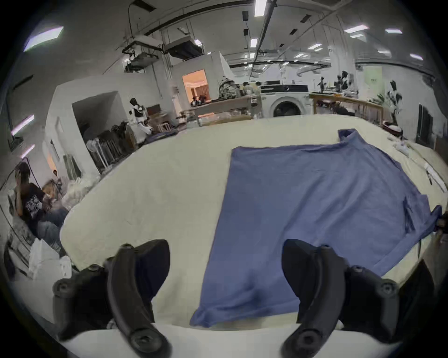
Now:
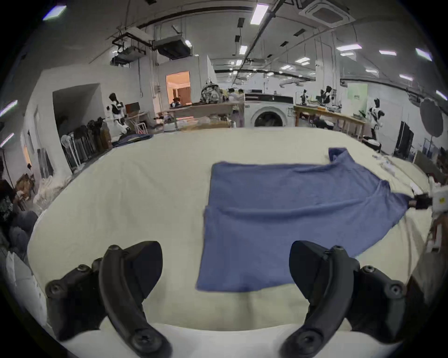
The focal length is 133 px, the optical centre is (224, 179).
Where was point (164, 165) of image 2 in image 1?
[191, 154]
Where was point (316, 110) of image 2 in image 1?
[334, 96]
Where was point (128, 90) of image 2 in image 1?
[147, 94]
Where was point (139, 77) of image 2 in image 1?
[155, 80]
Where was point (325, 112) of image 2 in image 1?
[342, 98]
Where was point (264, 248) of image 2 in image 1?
[270, 206]
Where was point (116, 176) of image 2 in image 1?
[149, 166]
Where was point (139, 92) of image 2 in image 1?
[158, 95]
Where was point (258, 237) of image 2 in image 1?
[266, 199]
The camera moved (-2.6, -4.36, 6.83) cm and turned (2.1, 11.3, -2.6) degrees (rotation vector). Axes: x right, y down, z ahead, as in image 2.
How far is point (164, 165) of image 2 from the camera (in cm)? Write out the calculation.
In image 1: (191, 154)
Lens distortion: small
With the camera's turn undone = (191, 154) rotated by (-2.1, -11.3, 2.6) degrees = (163, 155)
Shift in y = 155 - 165 = -10 px
Pixels from centre = 155 - 179 = -24 px
Depth = (focal length × move down - pixels from centre × move ahead) / shift = (133 × (-4.36) - (-24) × 6.83) / (-10) = (-579.88 - (-163.92)) / (-10) = -415.96 / (-10) = 41.6 cm
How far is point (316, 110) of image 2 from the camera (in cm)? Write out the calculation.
In image 1: (334, 96)
Lens distortion: too large to triangulate
Estimated depth ≈ 125.4 cm
